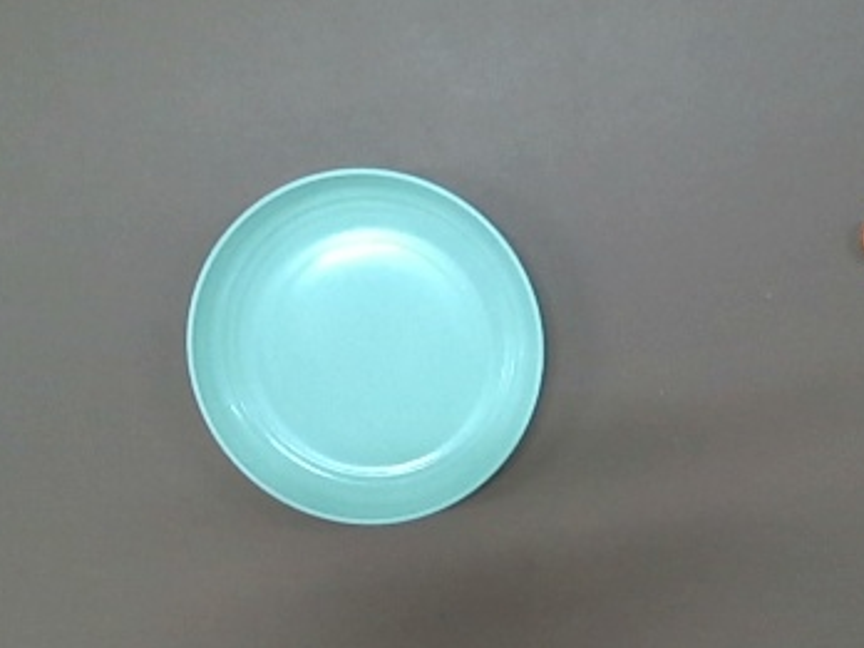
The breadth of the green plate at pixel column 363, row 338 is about 19.7 centimetres.
